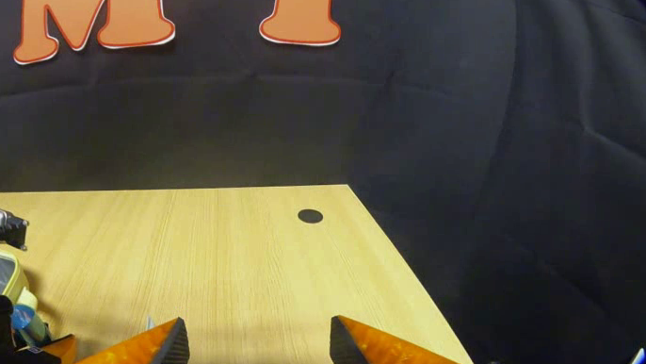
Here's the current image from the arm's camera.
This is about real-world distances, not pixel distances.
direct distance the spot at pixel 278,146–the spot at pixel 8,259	568 millimeters
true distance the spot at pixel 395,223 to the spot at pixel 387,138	301 millimeters
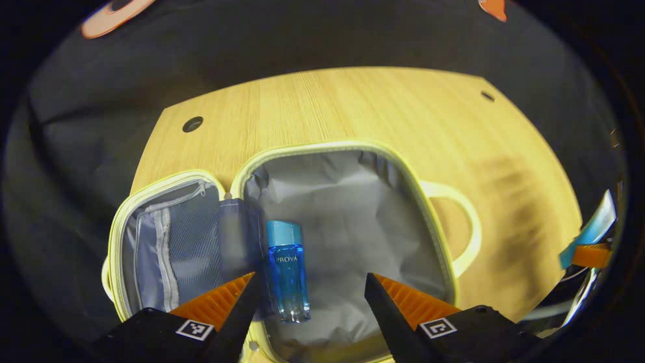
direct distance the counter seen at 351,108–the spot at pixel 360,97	59 millimeters
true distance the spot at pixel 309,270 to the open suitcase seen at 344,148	190 millimeters
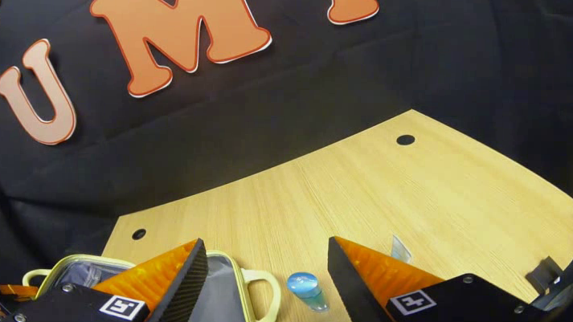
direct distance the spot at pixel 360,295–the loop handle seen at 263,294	374 millimeters
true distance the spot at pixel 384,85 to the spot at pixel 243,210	535 millimeters
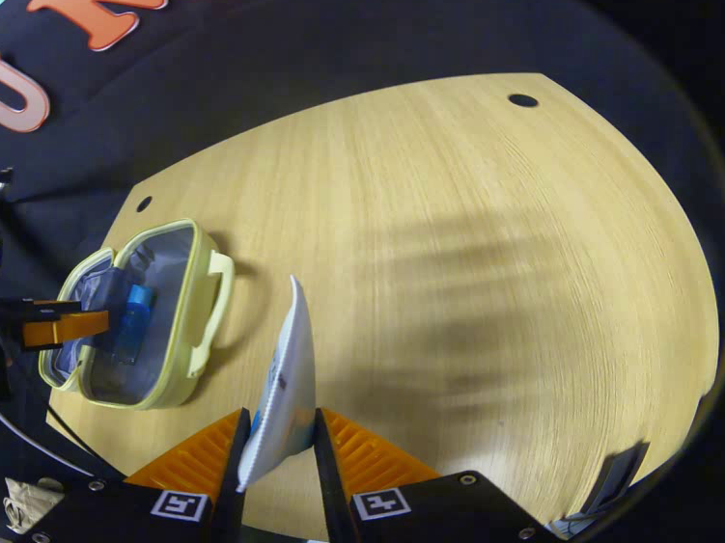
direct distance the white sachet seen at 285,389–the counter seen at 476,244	275 millimeters
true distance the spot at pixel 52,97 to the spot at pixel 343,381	777 millimeters
